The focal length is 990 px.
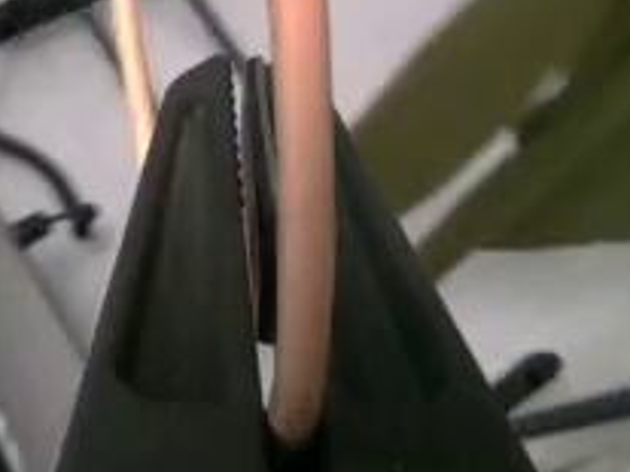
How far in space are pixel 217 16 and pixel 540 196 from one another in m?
0.69

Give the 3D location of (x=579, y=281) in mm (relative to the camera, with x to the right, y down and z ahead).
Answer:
(342, 56, 1376)

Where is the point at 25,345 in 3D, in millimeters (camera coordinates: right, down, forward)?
(-259, 99, 863)

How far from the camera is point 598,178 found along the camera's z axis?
0.76 metres

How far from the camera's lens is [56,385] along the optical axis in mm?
864

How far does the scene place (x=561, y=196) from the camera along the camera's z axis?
0.78 metres

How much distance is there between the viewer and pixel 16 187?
1.17m

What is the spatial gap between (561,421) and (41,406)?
19.55 inches

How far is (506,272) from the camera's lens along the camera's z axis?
1344 millimetres

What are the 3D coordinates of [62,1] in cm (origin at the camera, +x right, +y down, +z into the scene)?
(-33.0, -30.5, 122.8)

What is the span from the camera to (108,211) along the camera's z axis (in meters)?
1.19

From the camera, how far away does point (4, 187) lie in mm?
1159

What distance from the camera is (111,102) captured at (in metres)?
1.23

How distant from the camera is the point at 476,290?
1.32 meters
